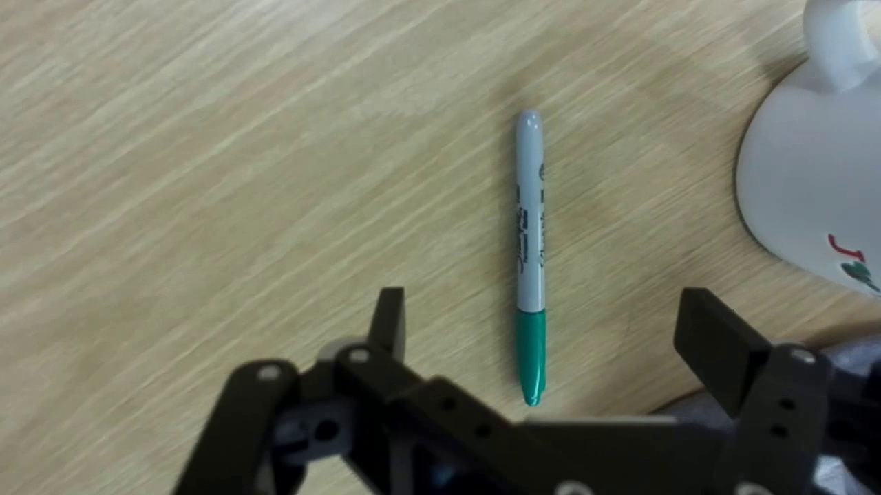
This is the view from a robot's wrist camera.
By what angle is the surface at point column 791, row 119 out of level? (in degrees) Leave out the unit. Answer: 88
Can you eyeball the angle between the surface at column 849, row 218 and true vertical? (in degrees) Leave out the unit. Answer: 3
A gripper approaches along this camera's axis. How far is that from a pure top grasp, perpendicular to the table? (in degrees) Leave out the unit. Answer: 19
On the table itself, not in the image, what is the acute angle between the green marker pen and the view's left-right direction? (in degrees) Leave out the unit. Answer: 87
